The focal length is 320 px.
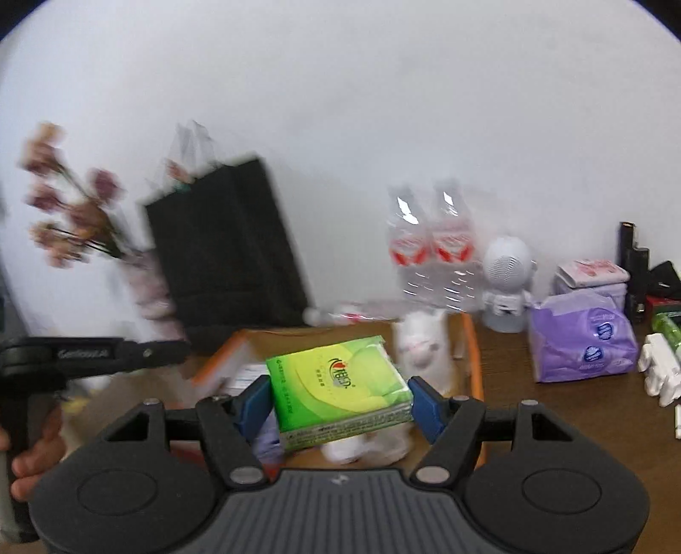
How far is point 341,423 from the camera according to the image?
0.386ft

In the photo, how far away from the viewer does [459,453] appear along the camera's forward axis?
0.063 meters

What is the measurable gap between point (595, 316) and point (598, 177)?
22.4 centimetres

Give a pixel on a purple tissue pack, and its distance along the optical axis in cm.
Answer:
[583, 341], 27.2 cm

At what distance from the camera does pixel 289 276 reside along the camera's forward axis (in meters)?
0.529

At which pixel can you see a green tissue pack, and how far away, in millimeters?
(341, 390), 126 millimeters

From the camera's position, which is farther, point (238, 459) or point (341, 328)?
point (341, 328)

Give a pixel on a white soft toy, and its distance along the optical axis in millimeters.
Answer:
(422, 350), 268 millimeters

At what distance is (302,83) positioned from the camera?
401 millimetres

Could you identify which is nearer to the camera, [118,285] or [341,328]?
[341,328]

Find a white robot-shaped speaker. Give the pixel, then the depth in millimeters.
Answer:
[509,281], 389 millimeters

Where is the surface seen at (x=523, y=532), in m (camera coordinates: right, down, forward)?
(0.030, 0.037, 0.035)

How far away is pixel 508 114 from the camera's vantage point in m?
0.336

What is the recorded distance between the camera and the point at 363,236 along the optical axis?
0.500 meters

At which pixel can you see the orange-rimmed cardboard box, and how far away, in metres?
(473,341), 0.307 metres

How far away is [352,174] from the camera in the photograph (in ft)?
1.489

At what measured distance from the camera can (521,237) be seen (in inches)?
16.29

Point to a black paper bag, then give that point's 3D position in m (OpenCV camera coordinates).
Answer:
(230, 252), at (-0.166, -0.081, 0.450)

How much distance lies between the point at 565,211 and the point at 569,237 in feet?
0.137

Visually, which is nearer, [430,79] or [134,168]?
[430,79]

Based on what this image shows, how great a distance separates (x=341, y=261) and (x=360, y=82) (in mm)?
296

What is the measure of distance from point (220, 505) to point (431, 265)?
1.390 ft

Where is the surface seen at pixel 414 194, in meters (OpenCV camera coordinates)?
(0.106, -0.162, 0.429)
